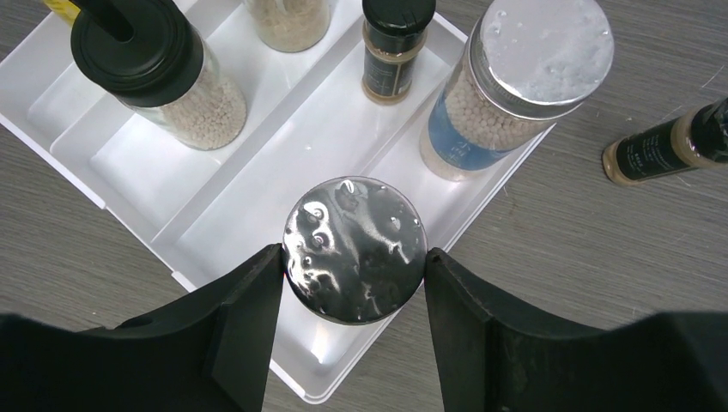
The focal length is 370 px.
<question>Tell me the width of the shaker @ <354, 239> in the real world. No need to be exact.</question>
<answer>5 cm</answer>
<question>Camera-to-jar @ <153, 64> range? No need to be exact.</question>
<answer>19 cm</answer>
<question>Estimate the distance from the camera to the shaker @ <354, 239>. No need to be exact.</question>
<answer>13 cm</answer>
